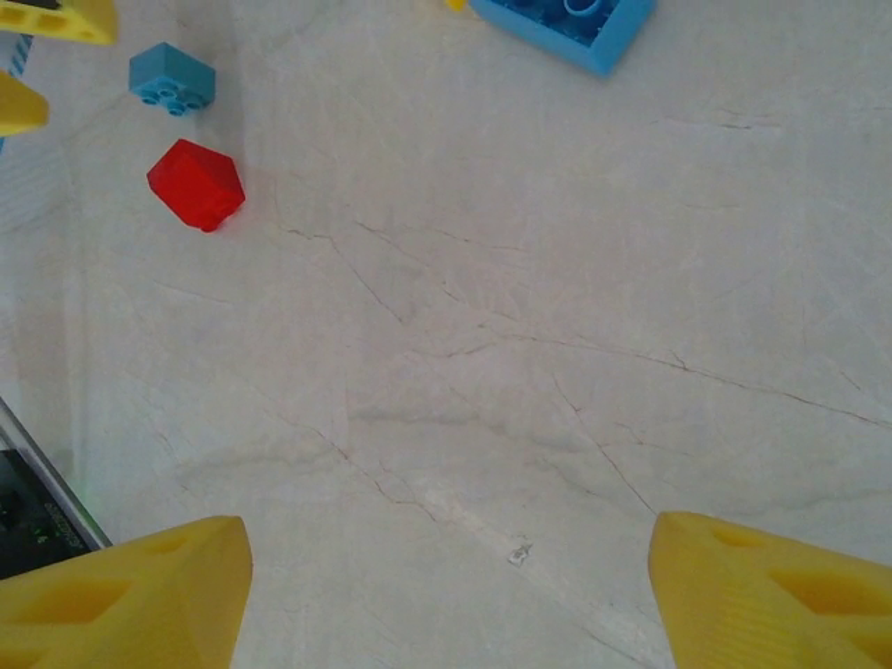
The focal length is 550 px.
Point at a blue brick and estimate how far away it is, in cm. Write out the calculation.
Position in the image: (169, 77)
Edges: (159, 104), (184, 54)
Apparent size = √((184 - 159)² + (104 - 54)²) = 56 px
Real size ≈ 3.1 cm
Depth = focal length · real size / apparent size = 550 · 3.1 / 56 = 30.4 cm
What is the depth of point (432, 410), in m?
0.228
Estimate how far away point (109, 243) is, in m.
0.358
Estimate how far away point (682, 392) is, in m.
0.180
